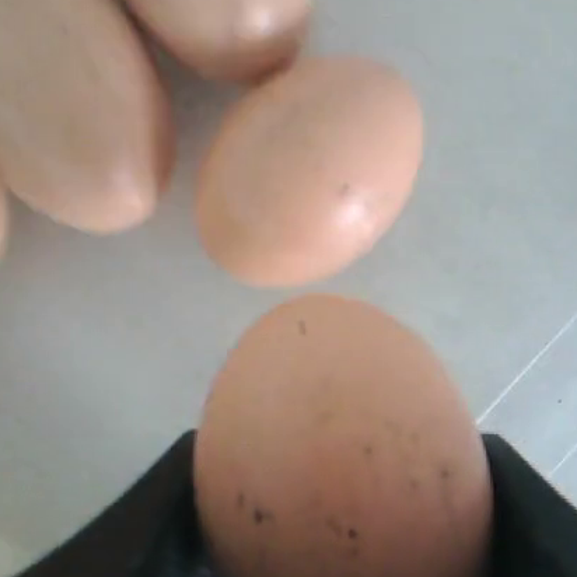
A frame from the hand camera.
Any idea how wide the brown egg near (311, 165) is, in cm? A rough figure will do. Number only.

4

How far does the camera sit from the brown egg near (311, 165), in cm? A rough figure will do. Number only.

13

